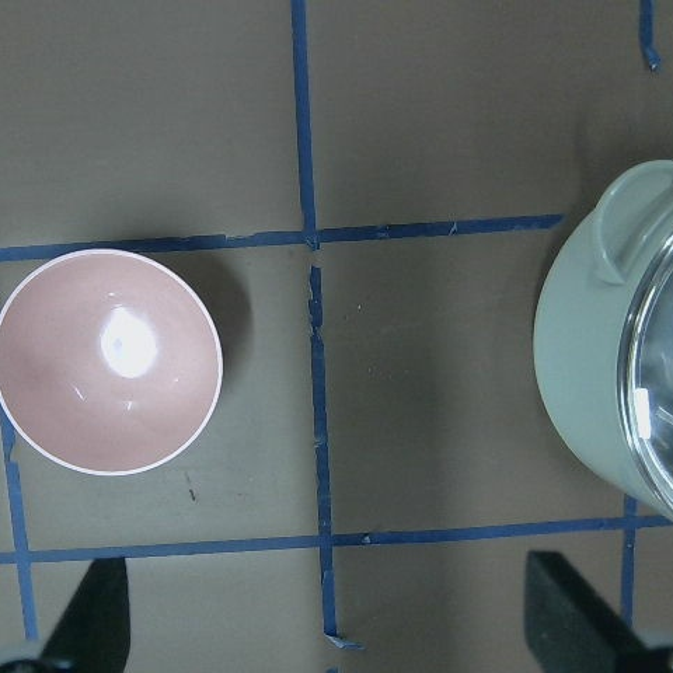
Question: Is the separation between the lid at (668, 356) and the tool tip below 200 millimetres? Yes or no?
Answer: No

